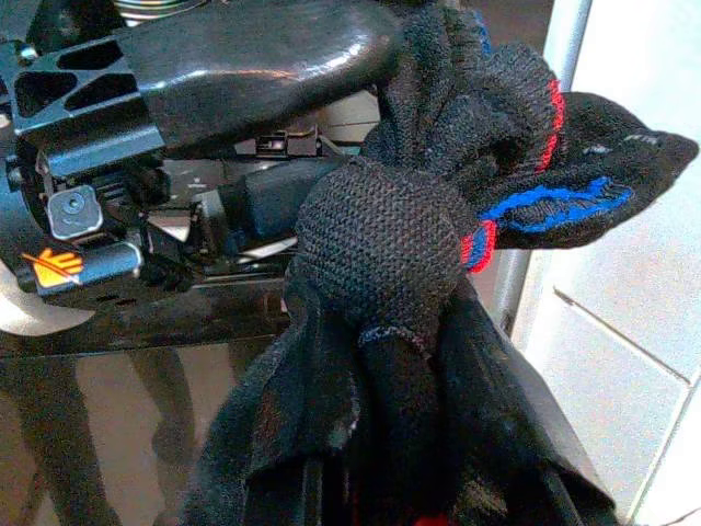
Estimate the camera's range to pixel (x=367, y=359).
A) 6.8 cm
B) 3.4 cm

A

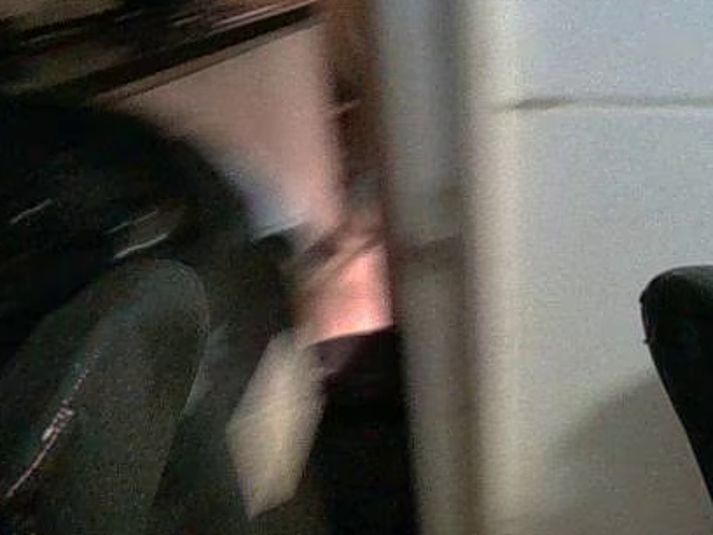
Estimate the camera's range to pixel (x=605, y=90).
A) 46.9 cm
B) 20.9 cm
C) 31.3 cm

C

